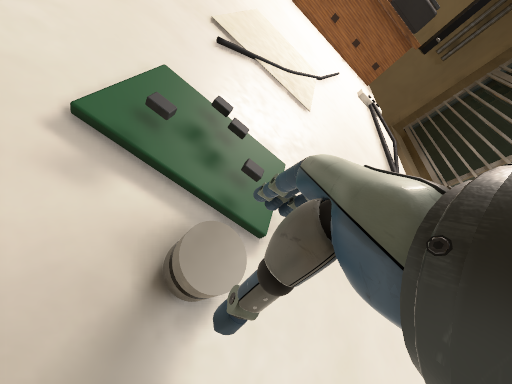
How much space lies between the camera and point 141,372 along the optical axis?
165 mm

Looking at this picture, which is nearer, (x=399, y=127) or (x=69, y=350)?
(x=69, y=350)

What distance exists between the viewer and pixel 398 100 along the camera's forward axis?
3982 mm

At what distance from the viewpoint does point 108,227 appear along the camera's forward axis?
0.20 meters

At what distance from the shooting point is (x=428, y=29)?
3.23m

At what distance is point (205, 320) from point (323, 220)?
7.79 inches

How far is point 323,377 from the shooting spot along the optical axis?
257 mm

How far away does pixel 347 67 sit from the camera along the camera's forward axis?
6.301ft

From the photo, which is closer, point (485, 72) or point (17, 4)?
point (17, 4)

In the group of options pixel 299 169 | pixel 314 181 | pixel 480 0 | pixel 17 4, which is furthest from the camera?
pixel 480 0

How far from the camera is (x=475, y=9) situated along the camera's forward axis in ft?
5.11

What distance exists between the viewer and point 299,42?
1166mm

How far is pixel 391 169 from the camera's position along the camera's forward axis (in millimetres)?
953

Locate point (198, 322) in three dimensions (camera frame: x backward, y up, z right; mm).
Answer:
(-205, -132, -58)

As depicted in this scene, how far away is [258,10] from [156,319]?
1.20 meters

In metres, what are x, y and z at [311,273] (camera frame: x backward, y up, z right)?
(-0.080, -0.032, 0.022)

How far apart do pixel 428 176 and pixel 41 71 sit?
3863mm

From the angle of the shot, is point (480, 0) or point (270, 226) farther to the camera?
point (480, 0)

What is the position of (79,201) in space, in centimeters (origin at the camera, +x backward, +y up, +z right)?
(-19.5, -0.9, -17.0)

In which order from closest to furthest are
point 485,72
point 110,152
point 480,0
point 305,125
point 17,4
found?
1. point 110,152
2. point 17,4
3. point 305,125
4. point 480,0
5. point 485,72

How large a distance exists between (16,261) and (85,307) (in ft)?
0.20

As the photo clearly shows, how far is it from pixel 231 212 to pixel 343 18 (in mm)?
2400

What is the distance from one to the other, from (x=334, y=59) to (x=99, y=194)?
1.99 metres
